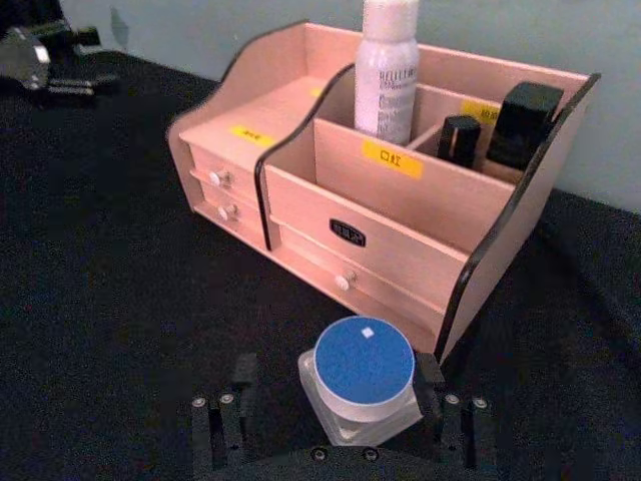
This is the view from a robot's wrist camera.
Operator: What's the distance to the jar @ (363, 374) from the camera position in m?
Robot: 0.204 m.
Operator: The bottle @ (390, 70) or the spot at pixel (494, 290): which one is farther away from the camera?
Robot: The spot at pixel (494, 290).
Operator: Please tell me the depth of the spot at pixel (232, 120) as seen from the camera. [m]
Robot: 0.364 m.
Operator: Depth ordering question: the spot at pixel (312, 207) in front of the spot at pixel (487, 435) relative to the camera? True or false?
Robot: False.
